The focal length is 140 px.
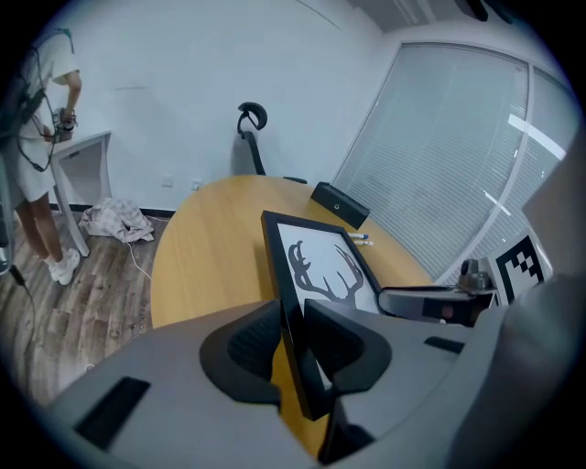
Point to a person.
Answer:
(42, 137)

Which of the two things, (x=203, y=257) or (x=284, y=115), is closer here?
(x=203, y=257)

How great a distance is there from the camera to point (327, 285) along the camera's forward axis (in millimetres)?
134

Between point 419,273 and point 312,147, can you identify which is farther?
point 312,147

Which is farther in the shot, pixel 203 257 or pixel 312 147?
pixel 312 147

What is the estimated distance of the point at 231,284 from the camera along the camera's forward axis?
0.164 m

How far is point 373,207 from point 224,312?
1159 millimetres

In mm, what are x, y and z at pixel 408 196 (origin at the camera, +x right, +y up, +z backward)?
(775, 245, -761)

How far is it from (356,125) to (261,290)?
1566mm

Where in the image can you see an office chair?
(249, 129)

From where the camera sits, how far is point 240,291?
16.2 cm

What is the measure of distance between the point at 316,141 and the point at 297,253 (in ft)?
4.781

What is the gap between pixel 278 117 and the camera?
98.5 cm

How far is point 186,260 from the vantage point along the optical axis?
0.159 meters

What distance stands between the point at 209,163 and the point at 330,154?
121.0 centimetres

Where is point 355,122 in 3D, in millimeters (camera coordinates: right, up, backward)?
(609, 1093, -1084)

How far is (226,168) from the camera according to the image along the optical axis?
44.15 inches

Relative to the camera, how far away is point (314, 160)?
1.369m

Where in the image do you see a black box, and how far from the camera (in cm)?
(341, 204), 56.1 cm

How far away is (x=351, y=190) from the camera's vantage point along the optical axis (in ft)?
3.842
